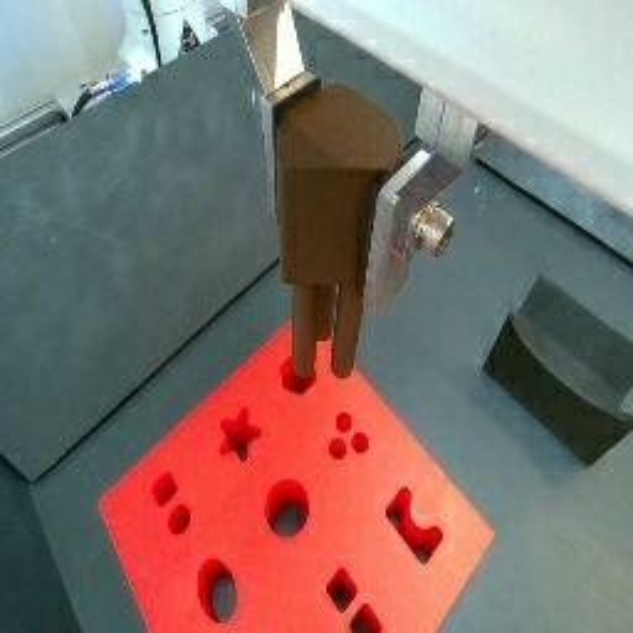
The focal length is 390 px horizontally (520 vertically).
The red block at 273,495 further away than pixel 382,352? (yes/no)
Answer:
No
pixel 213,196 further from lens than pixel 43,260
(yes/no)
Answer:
Yes
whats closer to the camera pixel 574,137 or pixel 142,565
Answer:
Pixel 574,137
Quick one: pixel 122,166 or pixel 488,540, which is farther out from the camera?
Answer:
Pixel 122,166
